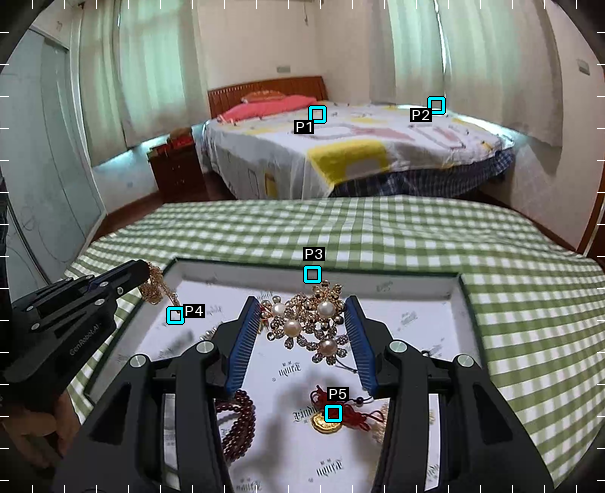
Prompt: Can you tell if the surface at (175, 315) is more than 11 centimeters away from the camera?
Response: Yep.

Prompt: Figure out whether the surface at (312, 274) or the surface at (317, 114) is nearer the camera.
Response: The surface at (312, 274).

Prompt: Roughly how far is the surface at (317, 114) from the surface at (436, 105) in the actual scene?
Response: 90.7 centimeters.

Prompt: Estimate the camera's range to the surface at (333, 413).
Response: 13.5 centimeters.

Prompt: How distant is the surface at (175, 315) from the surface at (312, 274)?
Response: 16.5 centimeters.

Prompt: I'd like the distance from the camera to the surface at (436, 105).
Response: 127.2 centimeters.

